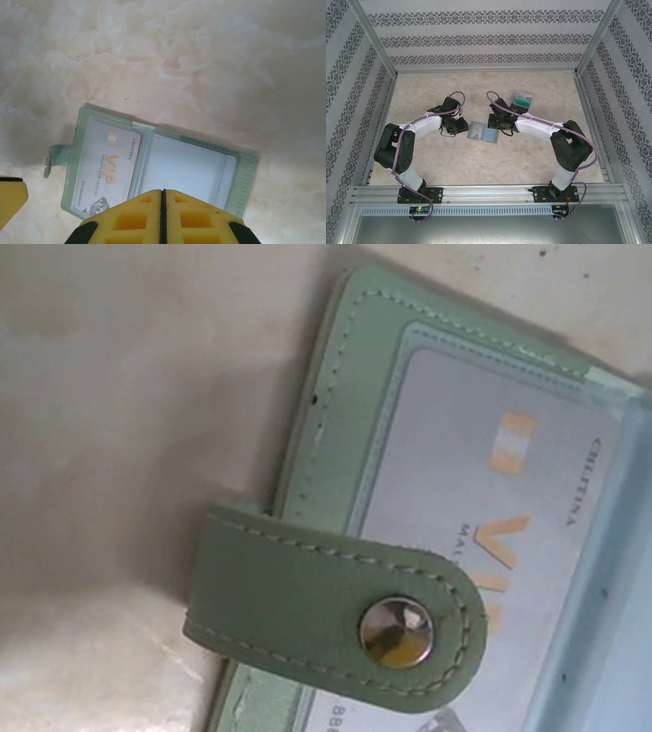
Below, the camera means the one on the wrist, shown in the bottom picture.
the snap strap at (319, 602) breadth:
2.2 cm
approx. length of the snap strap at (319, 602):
4.5 cm
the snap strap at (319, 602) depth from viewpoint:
10.4 cm
